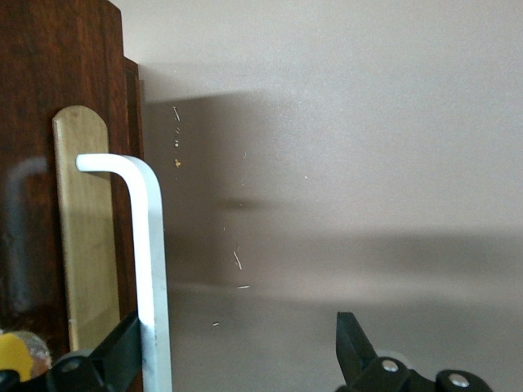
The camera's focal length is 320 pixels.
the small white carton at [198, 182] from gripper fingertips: no small white carton in view
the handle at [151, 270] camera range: 13 centimeters
